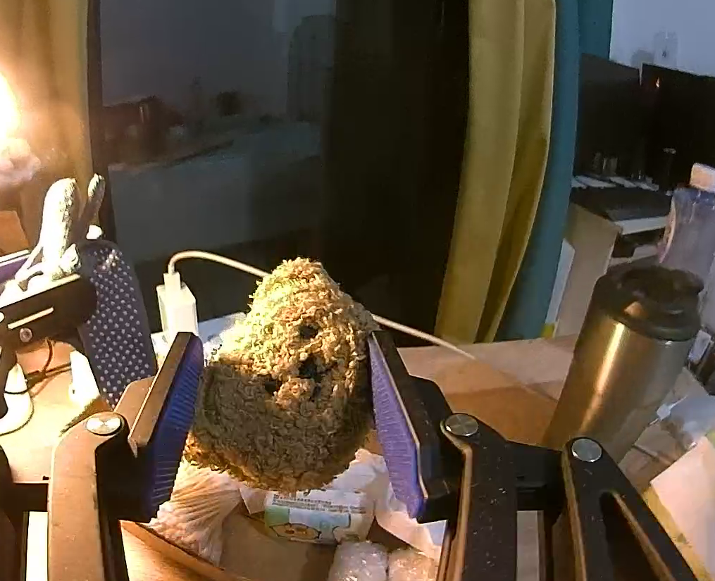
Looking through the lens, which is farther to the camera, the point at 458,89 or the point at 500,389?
the point at 458,89

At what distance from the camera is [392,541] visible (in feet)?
0.741

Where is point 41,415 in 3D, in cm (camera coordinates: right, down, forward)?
(-27.3, 12.5, 30.4)

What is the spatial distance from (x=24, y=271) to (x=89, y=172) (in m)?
0.317

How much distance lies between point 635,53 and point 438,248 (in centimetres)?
132.3

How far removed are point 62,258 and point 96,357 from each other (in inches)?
1.65

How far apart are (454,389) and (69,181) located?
0.366 metres

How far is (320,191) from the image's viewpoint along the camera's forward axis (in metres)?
0.901

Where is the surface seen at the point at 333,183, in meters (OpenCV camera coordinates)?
(-0.049, -0.227, 0.903)

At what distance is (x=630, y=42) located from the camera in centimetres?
127.4

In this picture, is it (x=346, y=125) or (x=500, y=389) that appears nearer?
(x=500, y=389)

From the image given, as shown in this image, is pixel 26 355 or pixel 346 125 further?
pixel 346 125

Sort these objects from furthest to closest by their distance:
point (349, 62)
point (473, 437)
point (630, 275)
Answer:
point (349, 62), point (630, 275), point (473, 437)

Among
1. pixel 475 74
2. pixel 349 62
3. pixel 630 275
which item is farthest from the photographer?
pixel 349 62

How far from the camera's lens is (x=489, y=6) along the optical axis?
638mm

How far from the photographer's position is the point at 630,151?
130.0cm

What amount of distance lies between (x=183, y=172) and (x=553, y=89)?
2.475ft

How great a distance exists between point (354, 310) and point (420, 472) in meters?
0.060

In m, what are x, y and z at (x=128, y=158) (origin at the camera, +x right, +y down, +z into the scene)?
(-0.355, -0.202, 0.587)

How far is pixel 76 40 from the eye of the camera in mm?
322

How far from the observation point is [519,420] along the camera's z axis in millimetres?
371

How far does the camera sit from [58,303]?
0.128 m

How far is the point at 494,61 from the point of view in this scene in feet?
2.250
